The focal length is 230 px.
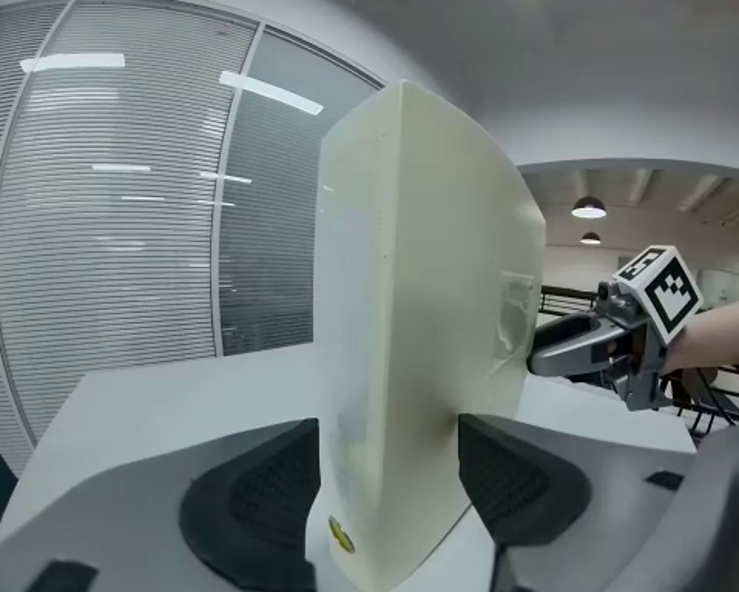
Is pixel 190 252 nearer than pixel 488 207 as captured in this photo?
No

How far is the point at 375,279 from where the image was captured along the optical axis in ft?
0.227

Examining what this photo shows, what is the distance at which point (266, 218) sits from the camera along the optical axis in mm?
1084

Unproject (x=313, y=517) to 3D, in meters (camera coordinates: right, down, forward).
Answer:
(-0.065, 0.233, 0.187)

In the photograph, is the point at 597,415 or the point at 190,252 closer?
the point at 597,415

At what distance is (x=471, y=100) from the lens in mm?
2126

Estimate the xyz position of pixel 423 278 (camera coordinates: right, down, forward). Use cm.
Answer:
(1.7, -0.6, 7.3)

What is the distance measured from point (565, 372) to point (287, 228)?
4.055 feet

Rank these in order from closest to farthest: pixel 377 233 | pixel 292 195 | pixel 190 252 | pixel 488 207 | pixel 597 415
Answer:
pixel 377 233, pixel 488 207, pixel 597 415, pixel 190 252, pixel 292 195

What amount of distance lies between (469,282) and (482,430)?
5.8 cm

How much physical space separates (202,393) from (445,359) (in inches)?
20.77

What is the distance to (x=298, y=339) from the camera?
127.8 cm

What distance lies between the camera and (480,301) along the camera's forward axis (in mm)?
97

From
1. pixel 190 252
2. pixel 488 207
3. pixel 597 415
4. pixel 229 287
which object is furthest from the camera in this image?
pixel 229 287

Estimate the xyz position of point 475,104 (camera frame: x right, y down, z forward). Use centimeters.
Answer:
(117.5, -225.6, 210.2)

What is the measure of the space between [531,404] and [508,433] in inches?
18.92

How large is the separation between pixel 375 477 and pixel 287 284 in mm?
1214

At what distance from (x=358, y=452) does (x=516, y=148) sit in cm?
278.7

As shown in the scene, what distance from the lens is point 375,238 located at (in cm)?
7.0

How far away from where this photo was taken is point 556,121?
5.028 ft

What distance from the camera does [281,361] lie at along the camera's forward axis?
0.615 meters

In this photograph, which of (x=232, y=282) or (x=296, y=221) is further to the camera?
(x=296, y=221)

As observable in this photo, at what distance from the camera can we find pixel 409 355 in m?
0.073
